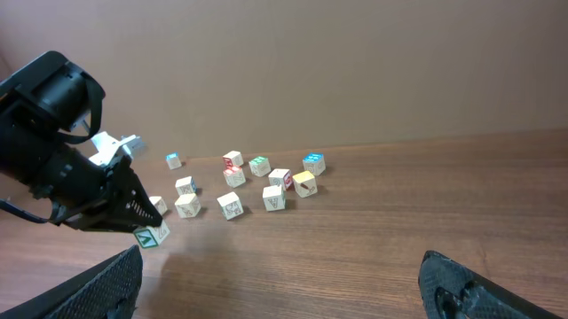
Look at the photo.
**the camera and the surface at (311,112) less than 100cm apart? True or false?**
true

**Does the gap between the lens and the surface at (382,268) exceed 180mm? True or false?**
true

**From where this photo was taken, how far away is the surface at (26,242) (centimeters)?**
That's 55.1cm.

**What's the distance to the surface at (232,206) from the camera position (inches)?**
Its depth is about 18.2in.

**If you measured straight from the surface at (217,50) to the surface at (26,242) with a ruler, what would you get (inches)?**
Around 21.0in, point to point.

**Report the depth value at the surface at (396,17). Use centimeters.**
Approximately 48.6cm.

